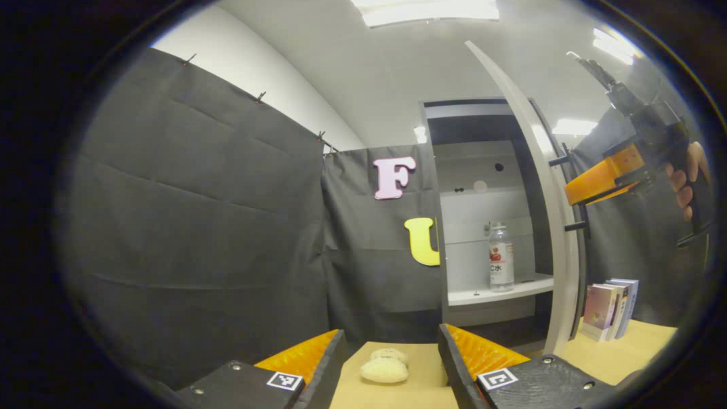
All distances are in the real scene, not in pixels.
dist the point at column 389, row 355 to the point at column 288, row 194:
1202 millimetres
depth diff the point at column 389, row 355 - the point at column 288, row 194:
-730 millimetres
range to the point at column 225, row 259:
827 millimetres
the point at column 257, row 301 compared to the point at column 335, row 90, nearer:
The point at column 257, row 301
